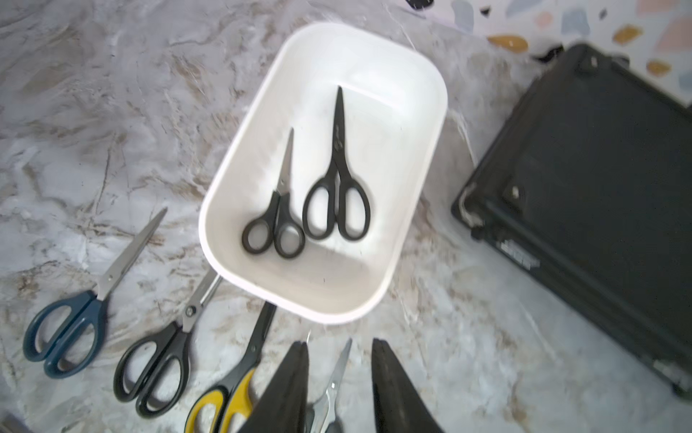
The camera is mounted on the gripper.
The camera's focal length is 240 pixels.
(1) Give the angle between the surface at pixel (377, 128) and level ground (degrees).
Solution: 1
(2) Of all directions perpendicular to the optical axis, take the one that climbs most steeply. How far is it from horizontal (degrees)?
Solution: 12
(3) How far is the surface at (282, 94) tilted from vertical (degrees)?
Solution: 5
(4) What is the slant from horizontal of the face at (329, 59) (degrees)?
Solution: 86
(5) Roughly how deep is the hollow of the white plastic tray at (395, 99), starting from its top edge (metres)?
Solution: 0.066
